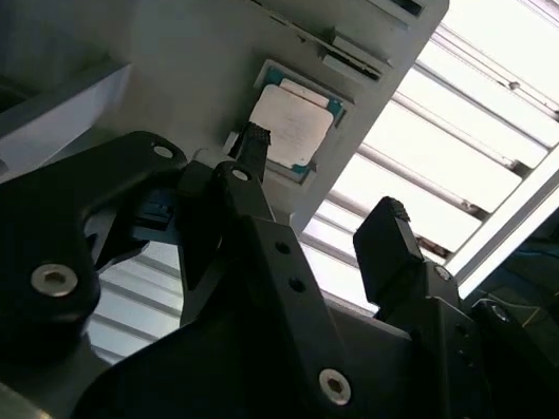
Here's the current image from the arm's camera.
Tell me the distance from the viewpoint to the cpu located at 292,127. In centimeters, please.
23.9 cm.
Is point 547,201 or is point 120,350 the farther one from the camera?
Point 120,350.
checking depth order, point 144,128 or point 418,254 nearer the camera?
Point 418,254.
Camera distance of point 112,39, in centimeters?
23.4 cm.
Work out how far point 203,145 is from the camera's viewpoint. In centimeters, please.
26.5 cm.
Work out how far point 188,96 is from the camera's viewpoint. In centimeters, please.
24.9 cm.
